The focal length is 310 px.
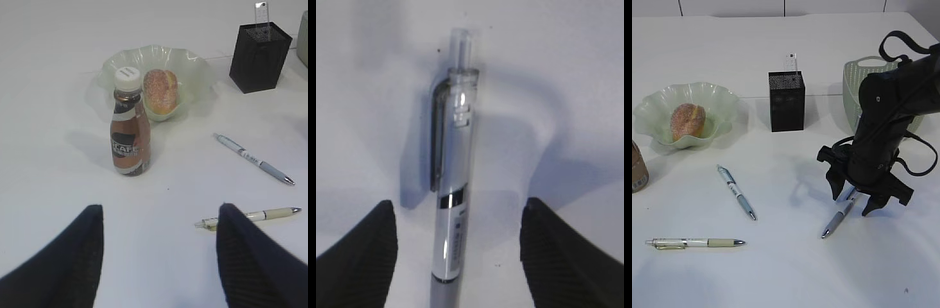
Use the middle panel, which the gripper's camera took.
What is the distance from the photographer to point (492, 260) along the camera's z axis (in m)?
0.136

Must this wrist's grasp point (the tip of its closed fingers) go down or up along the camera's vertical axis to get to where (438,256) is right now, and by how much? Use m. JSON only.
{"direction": "down", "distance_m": 0.020}

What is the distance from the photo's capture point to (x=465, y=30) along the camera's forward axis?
10.5 cm

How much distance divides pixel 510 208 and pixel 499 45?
0.062m

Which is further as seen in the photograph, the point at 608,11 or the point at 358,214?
the point at 358,214

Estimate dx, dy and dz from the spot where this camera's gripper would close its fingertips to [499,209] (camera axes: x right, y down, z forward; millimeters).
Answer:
(17, 1, 5)

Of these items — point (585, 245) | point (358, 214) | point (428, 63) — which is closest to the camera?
point (585, 245)

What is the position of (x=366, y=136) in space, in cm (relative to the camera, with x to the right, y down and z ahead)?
(-4.0, -0.7, 12.1)

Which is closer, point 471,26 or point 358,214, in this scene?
point 471,26

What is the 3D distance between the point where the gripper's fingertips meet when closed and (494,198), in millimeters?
16

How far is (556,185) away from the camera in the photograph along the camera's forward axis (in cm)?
12.2

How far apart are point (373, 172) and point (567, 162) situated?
75mm

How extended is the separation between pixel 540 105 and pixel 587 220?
49 mm

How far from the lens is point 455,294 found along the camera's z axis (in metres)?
0.137

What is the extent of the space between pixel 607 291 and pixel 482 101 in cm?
7.0

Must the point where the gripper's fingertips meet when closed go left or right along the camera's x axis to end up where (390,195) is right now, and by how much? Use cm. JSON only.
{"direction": "left", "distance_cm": 2.7}

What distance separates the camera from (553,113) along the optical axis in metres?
0.112

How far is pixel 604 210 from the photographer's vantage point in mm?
123

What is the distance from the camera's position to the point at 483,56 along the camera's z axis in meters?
0.107

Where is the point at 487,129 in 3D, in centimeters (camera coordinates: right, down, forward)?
(0.7, -0.9, 11.6)

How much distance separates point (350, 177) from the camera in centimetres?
12.8

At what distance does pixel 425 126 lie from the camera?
4.64 inches

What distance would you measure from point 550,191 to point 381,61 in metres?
0.079

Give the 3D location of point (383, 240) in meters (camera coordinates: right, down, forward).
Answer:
(-0.028, 0.028, 0.101)

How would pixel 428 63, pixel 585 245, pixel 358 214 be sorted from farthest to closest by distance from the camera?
pixel 358 214, pixel 428 63, pixel 585 245

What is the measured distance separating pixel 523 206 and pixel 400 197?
0.050 m
